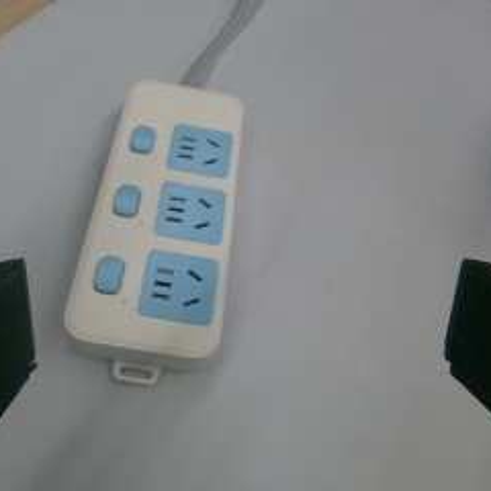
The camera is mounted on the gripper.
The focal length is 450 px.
**After the wrist spins the camera 360 degrees about its viewing axis, where does the blue switch button located at (109, 266) appear, right or left?**
left

**Which side edge, left or right, could the blue switch button located at (109, 266) reach only after the longer sideways trip?**
right

